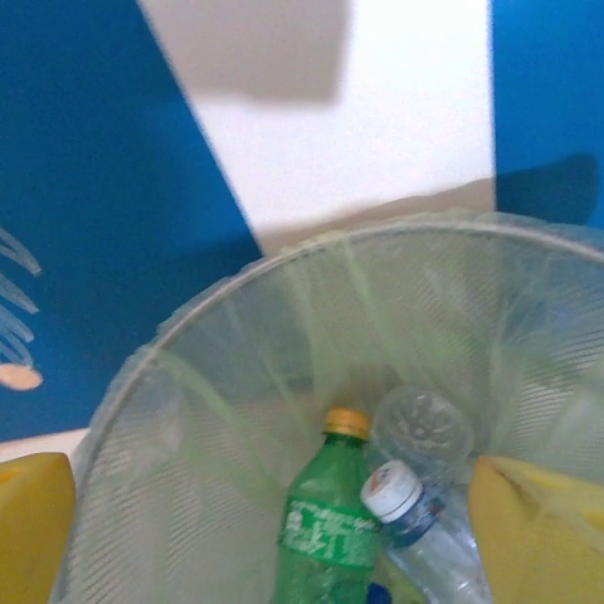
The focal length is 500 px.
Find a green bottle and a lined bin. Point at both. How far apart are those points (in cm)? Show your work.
Green bottle: at (330, 529), depth: about 28.9 cm
Lined bin: at (229, 378), depth: about 27.8 cm
Difference across the image: about 10.8 cm
Depth difference = 28.9 - 27.8 = 1.1 cm
Total distance = sqrt(difference across the image^2 + depth difference^2) = sqrt(10.8^2 + 1.1^2) = 10.9 cm
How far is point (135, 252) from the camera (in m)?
0.281
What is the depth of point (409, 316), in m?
0.275
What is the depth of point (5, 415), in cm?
42.7
